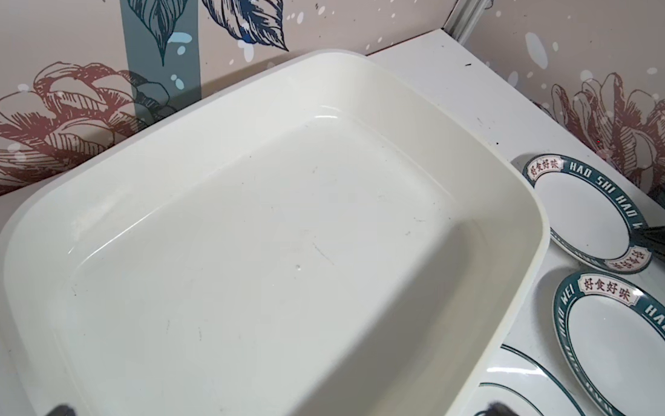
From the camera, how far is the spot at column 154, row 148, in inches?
About 14.2 inches
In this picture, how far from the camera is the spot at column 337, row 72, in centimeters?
About 51.7 centimeters
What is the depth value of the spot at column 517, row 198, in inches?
About 18.7 inches
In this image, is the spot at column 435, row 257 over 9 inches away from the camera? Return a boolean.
True
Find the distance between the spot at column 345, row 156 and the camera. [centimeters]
About 53.3 centimeters
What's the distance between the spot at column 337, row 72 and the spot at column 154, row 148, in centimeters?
About 25.5 centimeters
